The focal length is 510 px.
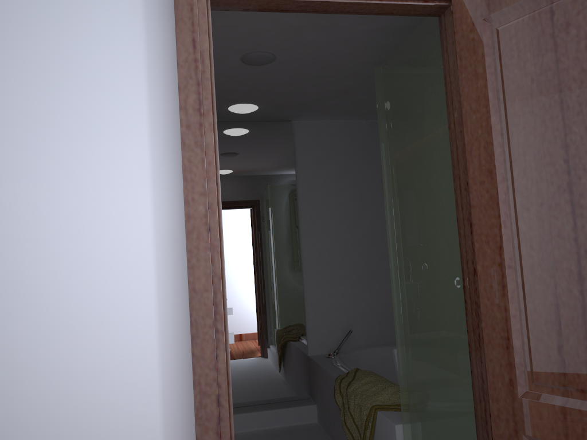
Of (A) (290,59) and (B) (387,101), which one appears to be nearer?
(B) (387,101)

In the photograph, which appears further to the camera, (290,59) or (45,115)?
(290,59)

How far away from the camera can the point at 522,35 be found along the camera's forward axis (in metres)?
1.26

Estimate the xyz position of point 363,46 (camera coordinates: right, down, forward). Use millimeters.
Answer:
(375, -934, 2737)

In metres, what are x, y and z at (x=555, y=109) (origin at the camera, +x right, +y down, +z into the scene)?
(0.62, -0.26, 1.19)

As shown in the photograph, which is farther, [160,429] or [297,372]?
[297,372]

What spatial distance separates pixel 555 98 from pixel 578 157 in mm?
152

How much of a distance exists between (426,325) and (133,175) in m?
1.31

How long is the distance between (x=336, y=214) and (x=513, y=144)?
9.34ft

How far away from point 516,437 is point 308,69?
90.8 inches

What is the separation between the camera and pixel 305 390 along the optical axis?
3917 mm

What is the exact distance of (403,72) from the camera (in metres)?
2.11

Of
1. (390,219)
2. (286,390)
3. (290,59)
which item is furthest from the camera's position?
(286,390)

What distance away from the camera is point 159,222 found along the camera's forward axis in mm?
1269

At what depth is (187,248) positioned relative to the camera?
123 cm

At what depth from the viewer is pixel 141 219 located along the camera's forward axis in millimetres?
1262

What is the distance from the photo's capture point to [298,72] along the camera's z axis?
10.0ft

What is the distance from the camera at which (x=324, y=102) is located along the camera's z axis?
367 centimetres

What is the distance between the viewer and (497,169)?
1.31 meters

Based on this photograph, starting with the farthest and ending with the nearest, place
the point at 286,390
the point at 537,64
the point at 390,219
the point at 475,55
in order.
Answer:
the point at 286,390 > the point at 390,219 > the point at 475,55 > the point at 537,64

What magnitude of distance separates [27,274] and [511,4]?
1.35 meters

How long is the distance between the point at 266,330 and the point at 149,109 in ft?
9.36

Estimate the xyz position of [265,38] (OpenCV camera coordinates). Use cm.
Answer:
(-14, -91, 256)
